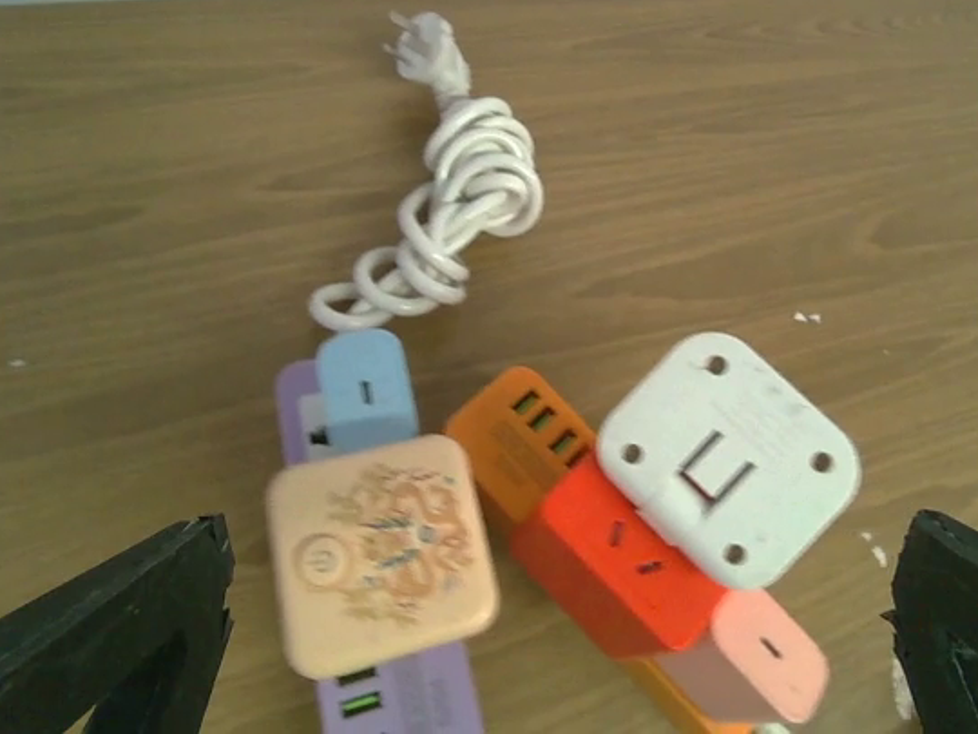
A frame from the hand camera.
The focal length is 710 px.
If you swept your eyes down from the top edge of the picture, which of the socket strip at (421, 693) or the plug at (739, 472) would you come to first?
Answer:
The plug.
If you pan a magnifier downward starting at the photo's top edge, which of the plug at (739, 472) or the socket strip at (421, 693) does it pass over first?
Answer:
The plug.
